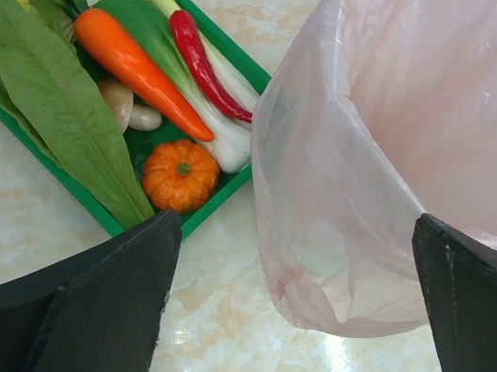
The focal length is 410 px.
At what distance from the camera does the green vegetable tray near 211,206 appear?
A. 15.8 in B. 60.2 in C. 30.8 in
A
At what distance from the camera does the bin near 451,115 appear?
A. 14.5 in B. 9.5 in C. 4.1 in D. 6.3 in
A
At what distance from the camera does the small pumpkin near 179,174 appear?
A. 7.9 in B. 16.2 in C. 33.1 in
B
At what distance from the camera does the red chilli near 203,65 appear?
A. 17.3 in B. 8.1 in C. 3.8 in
A
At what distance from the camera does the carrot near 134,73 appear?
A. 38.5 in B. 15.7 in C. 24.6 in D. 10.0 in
B
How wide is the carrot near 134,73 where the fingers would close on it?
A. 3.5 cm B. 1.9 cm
A
